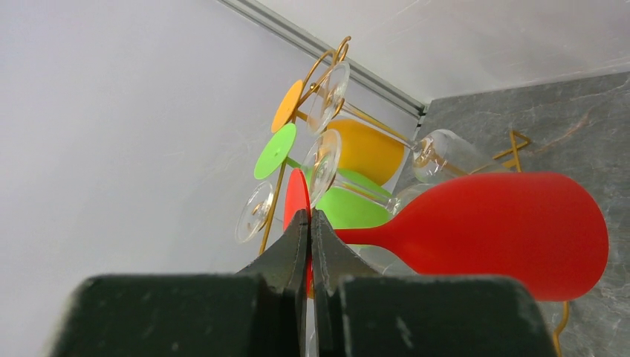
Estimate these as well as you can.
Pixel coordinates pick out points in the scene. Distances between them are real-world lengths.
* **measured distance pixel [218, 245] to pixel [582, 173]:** 25.0 inches.
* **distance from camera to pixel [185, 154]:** 25.6 inches.
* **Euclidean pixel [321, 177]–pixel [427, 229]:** 3.7 inches.
